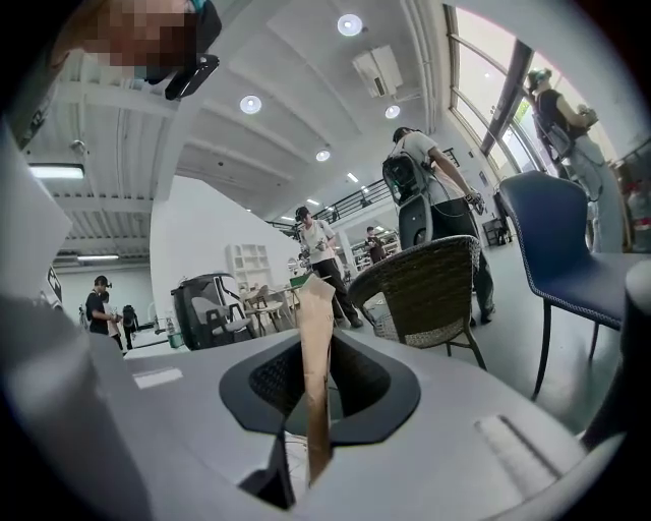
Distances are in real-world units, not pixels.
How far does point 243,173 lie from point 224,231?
3.299 m

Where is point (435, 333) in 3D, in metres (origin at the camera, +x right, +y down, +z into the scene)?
(0.334, 0.238, 0.384)

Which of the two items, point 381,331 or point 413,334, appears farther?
point 381,331

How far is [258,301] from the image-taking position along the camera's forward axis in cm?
226.8

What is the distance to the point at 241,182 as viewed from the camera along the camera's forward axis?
17.178 feet

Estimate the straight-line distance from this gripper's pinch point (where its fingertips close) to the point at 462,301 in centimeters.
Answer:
48.5

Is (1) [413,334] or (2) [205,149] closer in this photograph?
(1) [413,334]

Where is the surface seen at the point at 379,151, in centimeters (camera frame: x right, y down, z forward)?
(195.2, -382.0, 485.2)

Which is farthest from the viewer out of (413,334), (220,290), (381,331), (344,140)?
(344,140)

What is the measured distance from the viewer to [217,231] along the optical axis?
2838 millimetres

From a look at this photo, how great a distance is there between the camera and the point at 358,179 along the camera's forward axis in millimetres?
5619

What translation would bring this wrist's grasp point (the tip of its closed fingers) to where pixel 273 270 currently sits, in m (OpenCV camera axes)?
(-1.410, 0.337, 3.848)

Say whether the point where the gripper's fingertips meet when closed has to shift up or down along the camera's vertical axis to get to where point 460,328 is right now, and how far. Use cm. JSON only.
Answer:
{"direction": "down", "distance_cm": 17.8}

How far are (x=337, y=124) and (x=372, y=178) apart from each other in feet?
7.791

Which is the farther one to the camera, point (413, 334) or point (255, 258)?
point (255, 258)

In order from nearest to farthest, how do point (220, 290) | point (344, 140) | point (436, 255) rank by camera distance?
1. point (436, 255)
2. point (220, 290)
3. point (344, 140)

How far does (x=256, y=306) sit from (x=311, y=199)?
5.252 m

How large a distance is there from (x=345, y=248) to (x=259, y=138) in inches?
188.01

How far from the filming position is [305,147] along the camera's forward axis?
4.909m

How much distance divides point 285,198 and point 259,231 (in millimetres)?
2985

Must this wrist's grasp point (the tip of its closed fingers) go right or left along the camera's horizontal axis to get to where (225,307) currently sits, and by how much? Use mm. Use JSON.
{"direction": "left", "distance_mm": 1125}

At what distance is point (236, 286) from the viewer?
2077 mm

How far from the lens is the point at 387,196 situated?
5026 millimetres

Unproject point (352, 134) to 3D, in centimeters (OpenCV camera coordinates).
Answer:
(94.4, -439.8, 474.3)

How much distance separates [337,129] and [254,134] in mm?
2748

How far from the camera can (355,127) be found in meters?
4.516

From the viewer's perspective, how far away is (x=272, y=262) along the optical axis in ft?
13.233
